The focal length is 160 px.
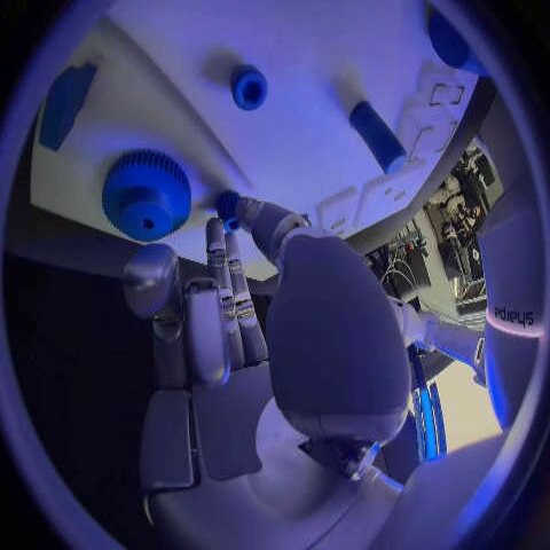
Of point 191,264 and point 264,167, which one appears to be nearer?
point 264,167

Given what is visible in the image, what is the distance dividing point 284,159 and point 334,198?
0.297 ft

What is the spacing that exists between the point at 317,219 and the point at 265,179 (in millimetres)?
111

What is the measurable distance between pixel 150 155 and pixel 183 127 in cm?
2.3

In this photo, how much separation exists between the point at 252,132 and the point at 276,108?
18 millimetres

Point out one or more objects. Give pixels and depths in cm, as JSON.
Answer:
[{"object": "blue gear", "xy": [146, 195], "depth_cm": 6.6}, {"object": "small blue peg", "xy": [229, 209], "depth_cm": 11.3}]

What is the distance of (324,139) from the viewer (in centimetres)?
8.9

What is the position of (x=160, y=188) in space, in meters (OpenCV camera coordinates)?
(-0.064, -0.040, 0.071)

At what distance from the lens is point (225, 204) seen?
0.113m

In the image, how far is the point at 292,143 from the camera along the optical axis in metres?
0.088

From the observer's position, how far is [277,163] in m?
0.101

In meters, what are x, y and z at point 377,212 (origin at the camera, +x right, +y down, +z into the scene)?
(0.195, -0.091, 0.234)

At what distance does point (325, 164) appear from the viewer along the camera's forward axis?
114 mm

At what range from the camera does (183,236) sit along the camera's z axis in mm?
139

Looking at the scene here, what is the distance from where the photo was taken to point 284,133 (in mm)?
79

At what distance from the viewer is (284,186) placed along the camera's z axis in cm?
12.7

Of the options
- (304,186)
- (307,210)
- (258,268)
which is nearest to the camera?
(304,186)

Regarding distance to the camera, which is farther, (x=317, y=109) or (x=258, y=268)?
(x=258, y=268)
